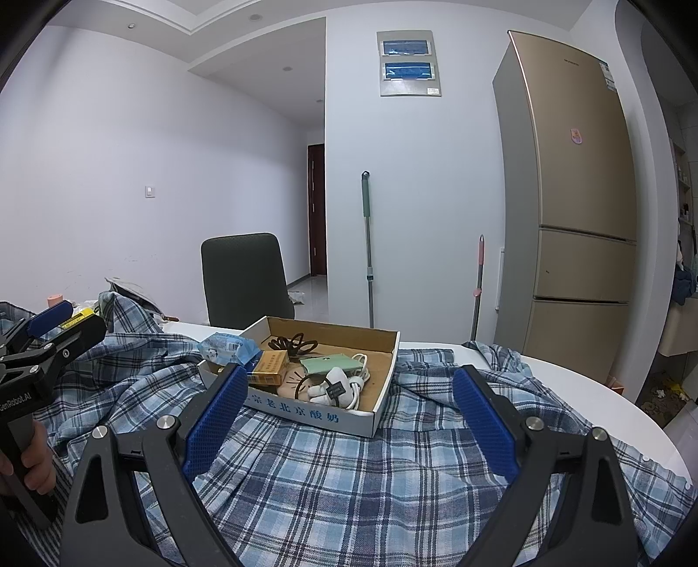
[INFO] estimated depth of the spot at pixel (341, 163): 131.6 centimetres
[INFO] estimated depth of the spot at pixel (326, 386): 29.8 centimetres
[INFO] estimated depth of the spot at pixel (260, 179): 281.7 centimetres
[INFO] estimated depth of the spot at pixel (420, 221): 129.1 centimetres
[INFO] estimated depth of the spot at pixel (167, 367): 31.8 centimetres
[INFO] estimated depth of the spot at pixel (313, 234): 424.5 centimetres
